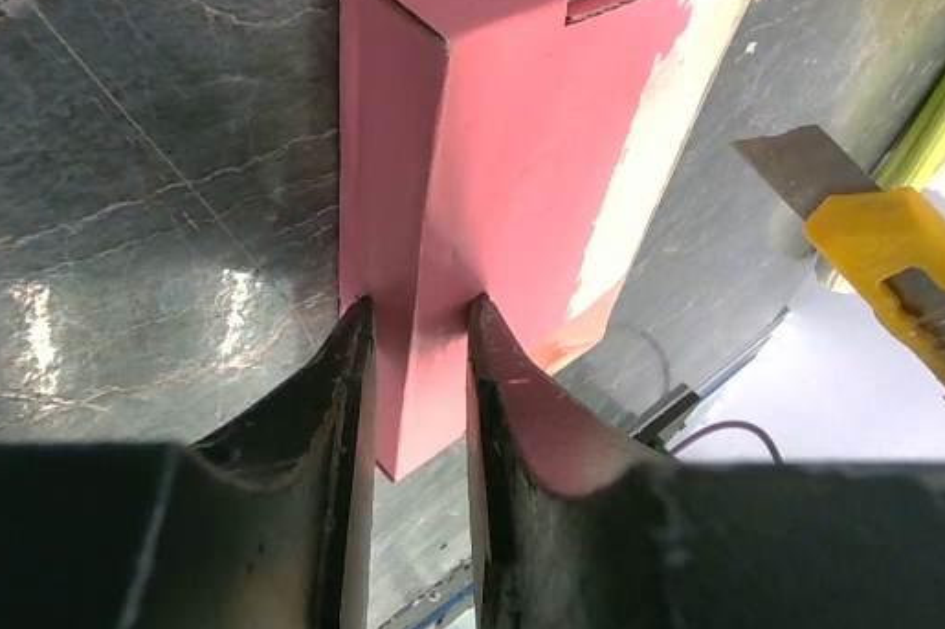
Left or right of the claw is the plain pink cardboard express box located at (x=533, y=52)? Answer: Right
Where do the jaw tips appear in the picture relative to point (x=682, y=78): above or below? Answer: Below
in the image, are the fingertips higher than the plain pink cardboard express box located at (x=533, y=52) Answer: No
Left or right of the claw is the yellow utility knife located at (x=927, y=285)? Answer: Right
